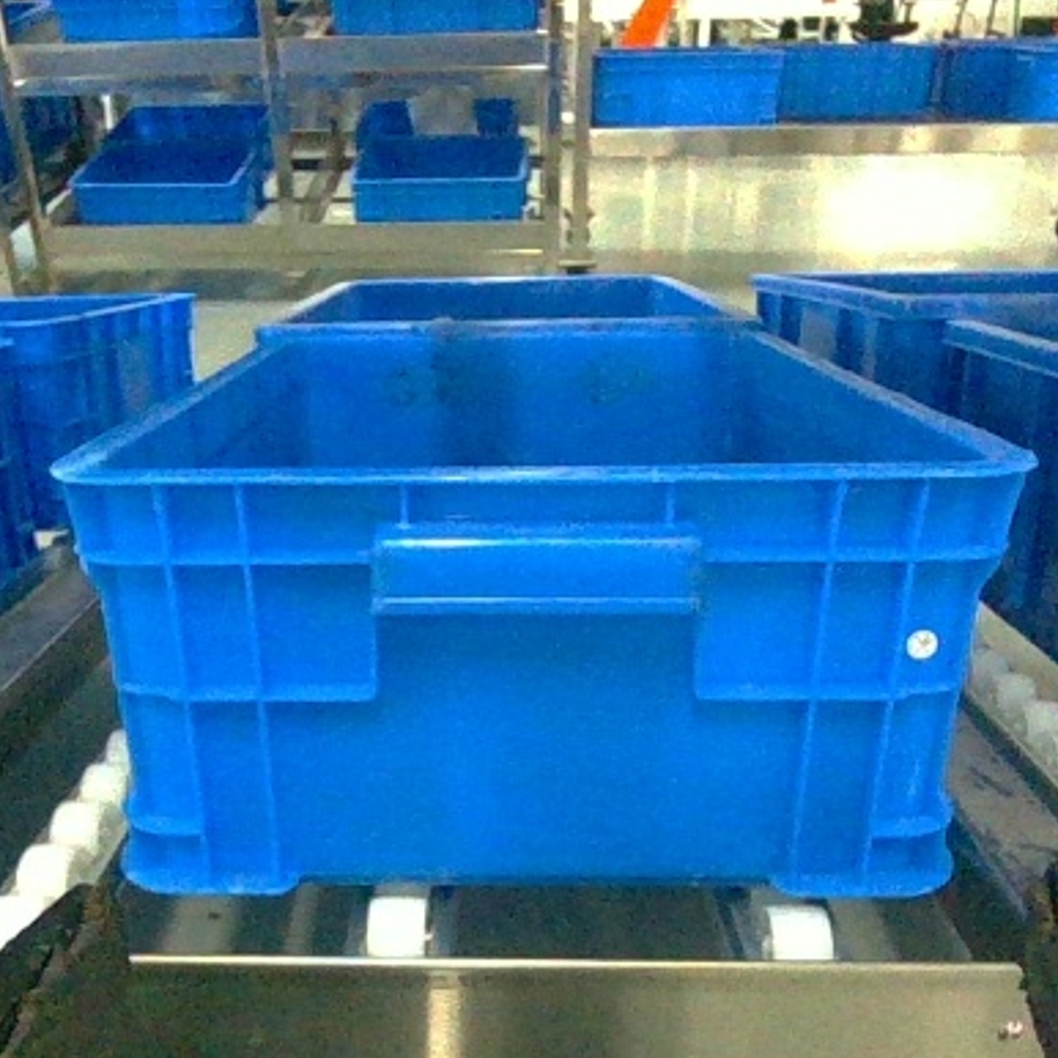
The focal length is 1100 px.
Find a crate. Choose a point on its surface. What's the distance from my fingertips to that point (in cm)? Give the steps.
Where the fingertips would meet: at (555, 916), depth ≈ 10.1 cm
Crate: at (574, 601), depth ≈ 34.4 cm
Ahead = object depth − fingertip depth = 34.4 − 10.1 = 24.3 cm
Right of the fingertips ≈ 2.7 cm
Down from the fingertips ≈ -4.3 cm
Distance = √(ahead² + right² + down²) = √(24.3² + 2.7² + (-4.3)²) = 24.8 cm
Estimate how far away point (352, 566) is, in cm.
35.9
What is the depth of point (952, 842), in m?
0.450
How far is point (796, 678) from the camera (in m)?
0.372
